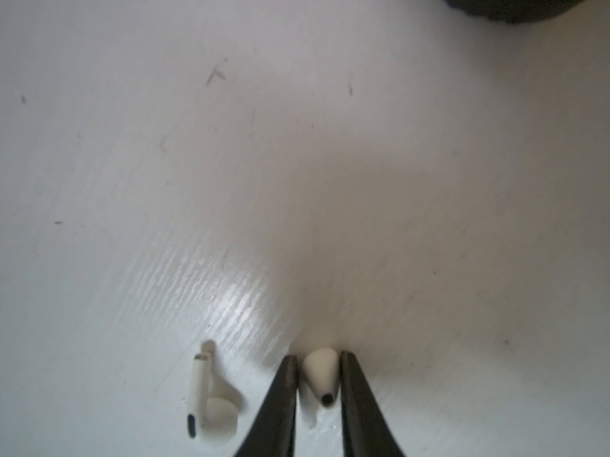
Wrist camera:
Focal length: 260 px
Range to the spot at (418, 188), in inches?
Roughly 3 in.
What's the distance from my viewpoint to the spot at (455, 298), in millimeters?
Roughly 89 mm.
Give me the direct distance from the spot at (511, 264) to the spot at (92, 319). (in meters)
Roughly 0.15 m.
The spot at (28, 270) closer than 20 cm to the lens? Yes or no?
Yes.
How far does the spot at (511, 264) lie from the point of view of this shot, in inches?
Roughly 3 in.
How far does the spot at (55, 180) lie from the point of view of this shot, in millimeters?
Roughly 87 mm.
